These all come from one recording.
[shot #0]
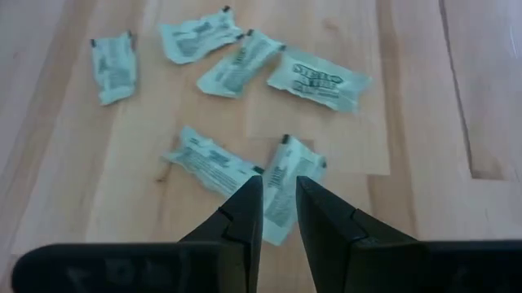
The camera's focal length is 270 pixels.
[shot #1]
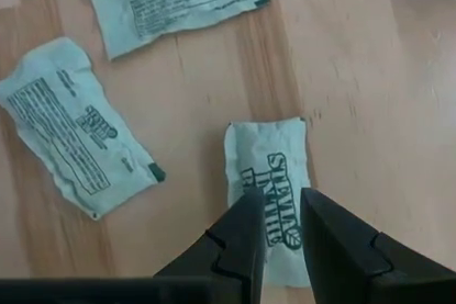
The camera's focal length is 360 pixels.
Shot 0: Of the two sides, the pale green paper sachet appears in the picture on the left.
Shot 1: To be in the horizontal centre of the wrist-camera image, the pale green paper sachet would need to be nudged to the right.
